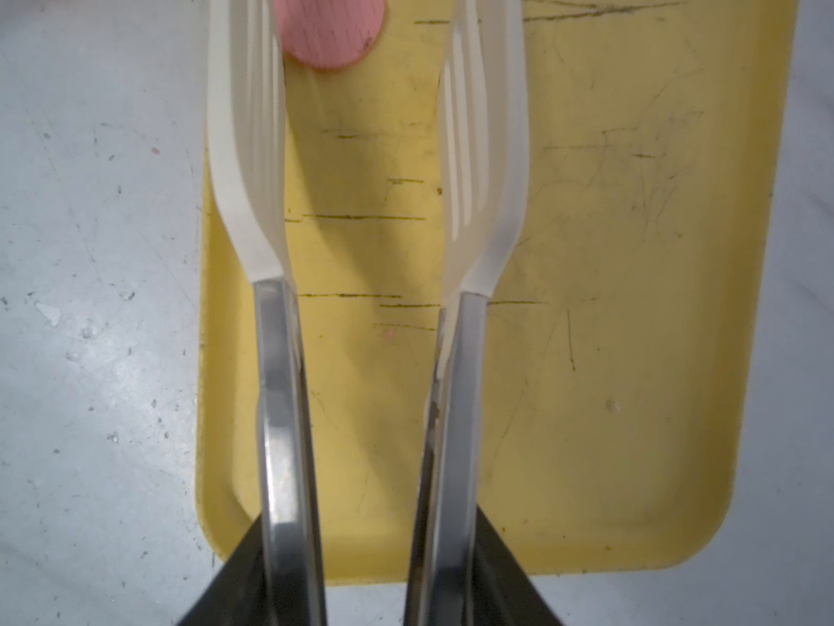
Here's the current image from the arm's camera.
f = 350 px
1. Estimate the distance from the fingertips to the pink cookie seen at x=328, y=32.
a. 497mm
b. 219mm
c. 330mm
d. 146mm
d
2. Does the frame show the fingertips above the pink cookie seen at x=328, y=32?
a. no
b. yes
a
